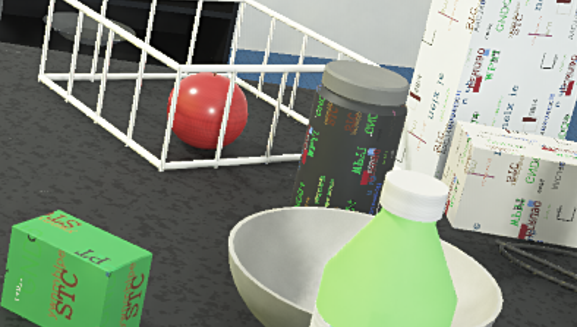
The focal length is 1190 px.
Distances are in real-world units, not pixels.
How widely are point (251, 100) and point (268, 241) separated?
42.2 centimetres

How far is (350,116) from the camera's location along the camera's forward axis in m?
0.869

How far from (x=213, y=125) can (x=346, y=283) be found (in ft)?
1.583

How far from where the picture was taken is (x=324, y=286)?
1.838ft

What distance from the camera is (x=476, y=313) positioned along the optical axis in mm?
770

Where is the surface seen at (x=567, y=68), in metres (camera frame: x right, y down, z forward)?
(0.258, -0.088, 1.092)

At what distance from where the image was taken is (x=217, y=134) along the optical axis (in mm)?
1019

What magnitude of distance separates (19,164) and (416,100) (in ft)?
1.182

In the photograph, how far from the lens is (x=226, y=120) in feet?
3.270

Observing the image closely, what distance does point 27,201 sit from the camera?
2.851 ft

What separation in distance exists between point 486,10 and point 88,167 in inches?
14.11

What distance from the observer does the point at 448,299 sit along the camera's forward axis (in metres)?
0.553

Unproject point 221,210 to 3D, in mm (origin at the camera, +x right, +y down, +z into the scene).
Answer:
(-51, 36, 927)

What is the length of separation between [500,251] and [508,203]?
49 millimetres

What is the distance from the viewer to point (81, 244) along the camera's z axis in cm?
69.8

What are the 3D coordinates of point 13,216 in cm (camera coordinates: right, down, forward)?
(-18.9, 3.6, 84.2)

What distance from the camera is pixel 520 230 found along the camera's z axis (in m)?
0.999
